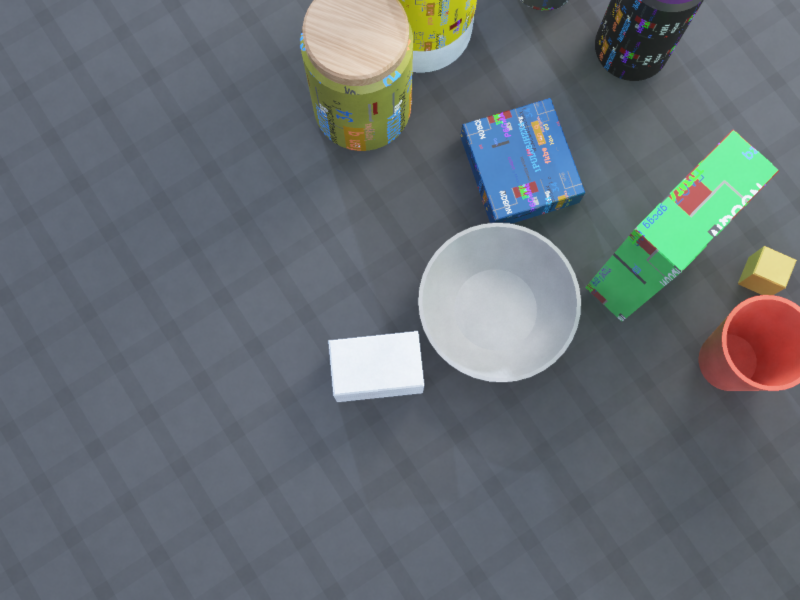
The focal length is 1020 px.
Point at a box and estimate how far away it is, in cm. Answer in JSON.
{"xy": [682, 225], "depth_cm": 64.3}
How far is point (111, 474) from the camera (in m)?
0.781
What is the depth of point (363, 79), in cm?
69.9
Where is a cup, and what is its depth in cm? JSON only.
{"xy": [755, 347], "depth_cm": 79.3}
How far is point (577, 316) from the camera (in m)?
0.769
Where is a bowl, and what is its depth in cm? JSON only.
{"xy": [499, 302], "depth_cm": 80.5}
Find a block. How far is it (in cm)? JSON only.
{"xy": [376, 366], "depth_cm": 75.1}
